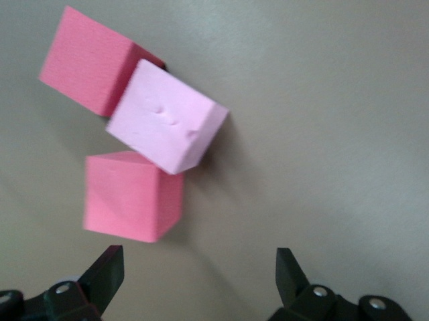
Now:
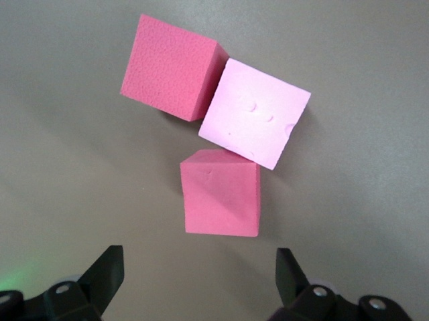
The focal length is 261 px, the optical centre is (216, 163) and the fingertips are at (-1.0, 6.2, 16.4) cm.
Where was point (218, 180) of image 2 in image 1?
[121, 178]
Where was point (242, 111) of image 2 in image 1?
[148, 112]
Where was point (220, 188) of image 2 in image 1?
[121, 187]
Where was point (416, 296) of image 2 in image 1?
out of view
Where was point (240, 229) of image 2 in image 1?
[136, 232]
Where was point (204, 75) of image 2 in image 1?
[117, 72]
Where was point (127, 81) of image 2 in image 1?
[47, 68]
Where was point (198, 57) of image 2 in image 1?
[113, 53]
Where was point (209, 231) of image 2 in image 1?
[106, 230]
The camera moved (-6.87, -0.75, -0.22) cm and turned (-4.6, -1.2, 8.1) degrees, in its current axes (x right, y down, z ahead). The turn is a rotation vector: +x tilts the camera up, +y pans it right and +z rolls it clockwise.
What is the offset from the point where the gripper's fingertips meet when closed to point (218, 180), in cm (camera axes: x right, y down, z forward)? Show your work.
Same point in image 1: (121, 178)
Lens distortion: small
With the camera's turn undone = (121, 178) rotated by (4.6, 1.2, -8.1) degrees = (129, 170)
Shift in x = 129 - 218 = -89 px
Pixels from centre = 129 - 216 = -87 px
Depth = (focal length * move right - pixels from centre * move ahead) / shift = (261 * (-6.87) - (-87) * (-0.22)) / (-89) = (-1793.07 - 19.14) / (-89) = -1812.21 / (-89) = 20.4 cm
Right of the camera = (x - centre x) * depth / focal length = (218 - 216) * 20.4 / 261 = 0.2 cm
Down from the camera = (y - centre y) * depth / focal length = (180 - 163) * 20.4 / 261 = 1.3 cm
From the fingertips = (right, down, depth) - fingertips = (0.2, 1.3, 20.4) - (-1.0, 6.2, 16.4) = (1.2, -4.9, 4.0) cm
Between the fingers? no
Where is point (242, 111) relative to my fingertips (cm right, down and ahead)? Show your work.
Same point in image 1: (148, 112)
Lens distortion: small
With the camera's turn undone = (148, 112) rotated by (4.6, 1.2, -8.1) degrees = (145, 100)
Shift in x = 145 - 242 = -97 px
Pixels from centre = 145 - 216 = -71 px
Depth = (focal length * move right - pixels from centre * move ahead) / shift = (261 * (-6.87) - (-71) * (-0.22)) / (-97) = (-1793.07 - 15.62) / (-97) = -1808.69 / (-97) = 18.6 cm
Right of the camera = (x - centre x) * depth / focal length = (242 - 216) * 18.6 / 261 = 1.9 cm
Down from the camera = (y - centre y) * depth / focal length = (111 - 163) * 18.6 / 261 = -3.7 cm
From the fingertips = (right, down, depth) - fingertips = (1.9, -3.7, 18.6) - (-1.0, 6.2, 16.4) = (2.9, -9.9, 2.2) cm
Between the fingers? no
